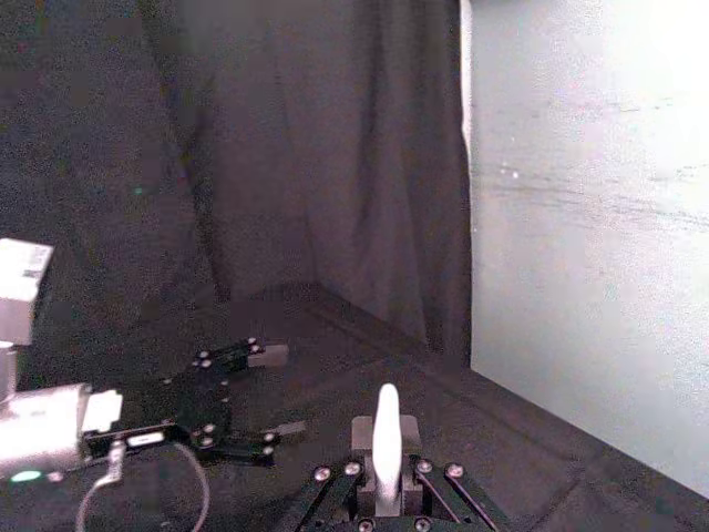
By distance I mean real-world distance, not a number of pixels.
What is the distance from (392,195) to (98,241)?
0.51 metres

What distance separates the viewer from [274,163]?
2.512 feet

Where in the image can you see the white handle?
(386, 439)

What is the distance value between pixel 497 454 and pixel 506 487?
1.40 inches

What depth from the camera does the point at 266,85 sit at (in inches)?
28.19

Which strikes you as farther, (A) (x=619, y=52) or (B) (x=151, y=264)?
(B) (x=151, y=264)

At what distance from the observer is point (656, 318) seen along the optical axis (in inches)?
24.45

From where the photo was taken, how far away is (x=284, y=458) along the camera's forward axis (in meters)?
0.43

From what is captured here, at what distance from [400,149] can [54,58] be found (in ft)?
1.76

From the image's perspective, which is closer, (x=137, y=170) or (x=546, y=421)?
(x=546, y=421)

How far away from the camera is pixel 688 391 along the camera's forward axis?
24.07 inches

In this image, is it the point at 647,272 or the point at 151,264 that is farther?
the point at 151,264

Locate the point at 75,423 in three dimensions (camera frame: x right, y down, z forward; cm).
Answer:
(-18.7, 10.6, 29.1)

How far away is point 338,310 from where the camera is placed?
717mm

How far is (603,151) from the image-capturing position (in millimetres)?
621

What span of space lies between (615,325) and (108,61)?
84.5 centimetres

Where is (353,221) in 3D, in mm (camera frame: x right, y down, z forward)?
(1, -87, 835)

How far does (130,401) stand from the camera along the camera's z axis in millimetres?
321
